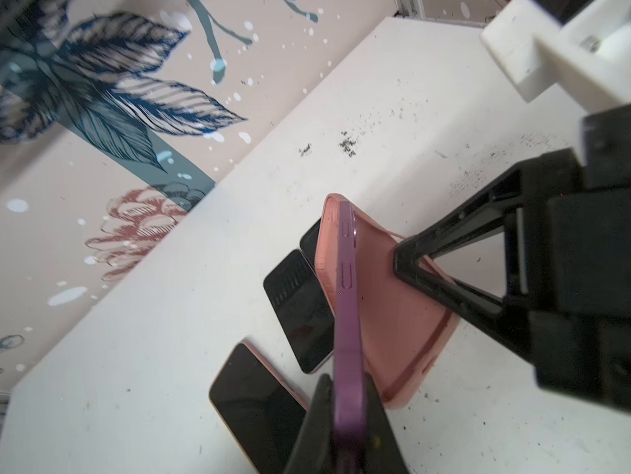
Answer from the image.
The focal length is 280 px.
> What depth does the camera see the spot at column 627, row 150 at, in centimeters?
Around 5.4 cm.
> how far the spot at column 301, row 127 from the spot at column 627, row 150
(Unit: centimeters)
It's about 55.3 cm.
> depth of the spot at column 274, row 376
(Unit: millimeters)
It's 329 mm away.
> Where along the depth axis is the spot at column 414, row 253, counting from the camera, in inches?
Its depth is about 5.5 in.
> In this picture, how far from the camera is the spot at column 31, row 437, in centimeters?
Depth: 54.8 cm.
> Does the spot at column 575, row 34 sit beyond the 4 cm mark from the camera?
yep
